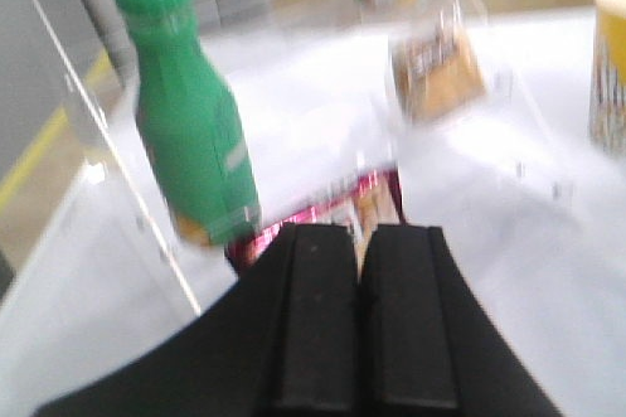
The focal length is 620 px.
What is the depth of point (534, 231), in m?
0.587
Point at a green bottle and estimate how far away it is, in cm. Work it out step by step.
Location: (189, 124)
Edge pixels: (137, 122), (229, 91)
Size in the image = √((229 - 137)² + (122 - 91)²) = 97 px
Physical size ≈ 6.1 cm
Depth = focal length × physical size / size in the image = 620 × 6.1 / 97 = 39.0 cm
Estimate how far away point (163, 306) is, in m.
0.553
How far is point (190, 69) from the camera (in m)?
0.384
